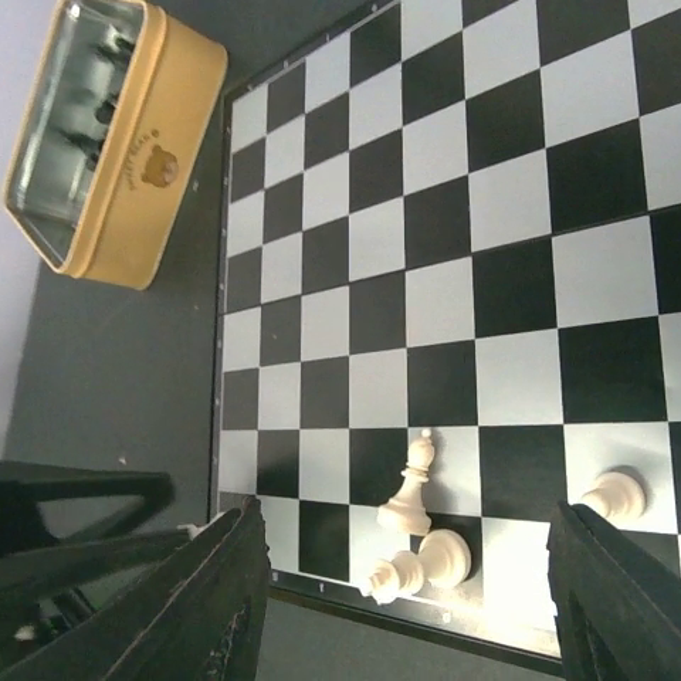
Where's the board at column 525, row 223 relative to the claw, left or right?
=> right
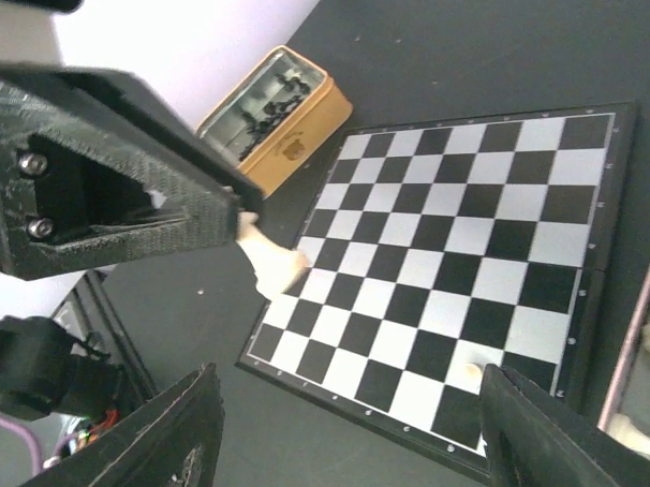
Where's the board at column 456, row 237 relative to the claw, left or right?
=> right
